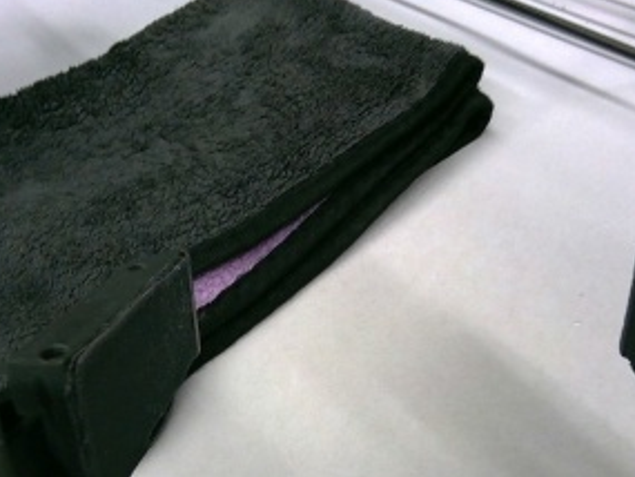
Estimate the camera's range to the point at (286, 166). Depth: 17.0 cm.
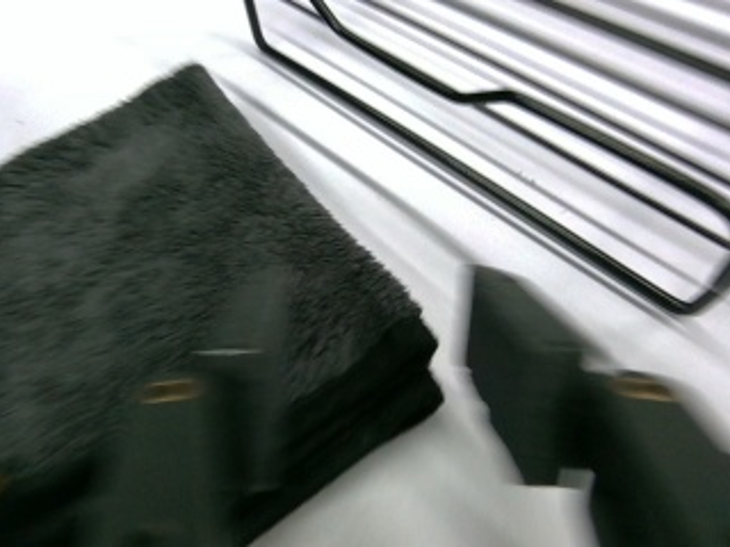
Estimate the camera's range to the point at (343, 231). Depth: 15.3 cm.
